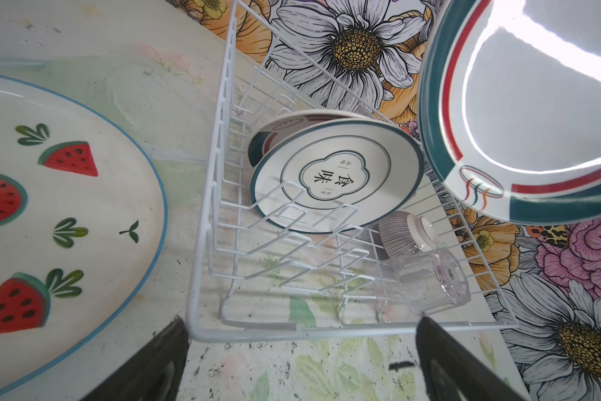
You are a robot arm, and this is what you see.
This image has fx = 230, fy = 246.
Which side of the frame must the plate near (73, 199) be shifted toward so it is in line with the gripper? Right
gripper needs to avoid the rack near (250, 300) — move left or right? Right
For reaching the plate near (73, 199), does the rack near (250, 300) go up or down in the picture? Up
With a forward move of 190 mm, do the fingertips end up short of where they'd be level with the plate near (73, 199)? Nope
